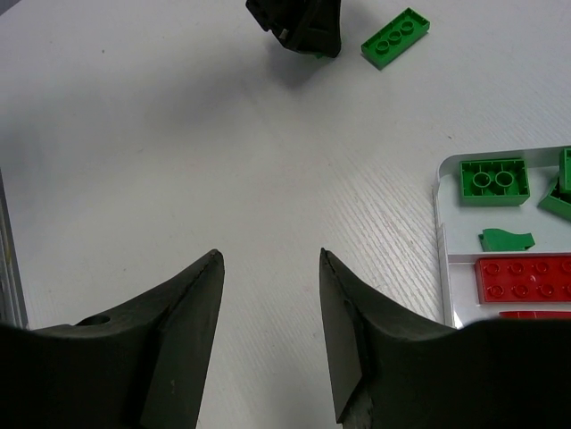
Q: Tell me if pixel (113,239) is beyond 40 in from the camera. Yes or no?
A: No.
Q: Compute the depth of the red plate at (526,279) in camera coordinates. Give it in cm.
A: 25.1
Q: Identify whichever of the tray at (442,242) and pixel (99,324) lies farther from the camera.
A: tray at (442,242)
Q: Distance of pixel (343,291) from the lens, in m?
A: 0.098
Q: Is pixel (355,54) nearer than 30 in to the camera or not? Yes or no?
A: Yes.
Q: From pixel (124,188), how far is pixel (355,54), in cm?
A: 30.5
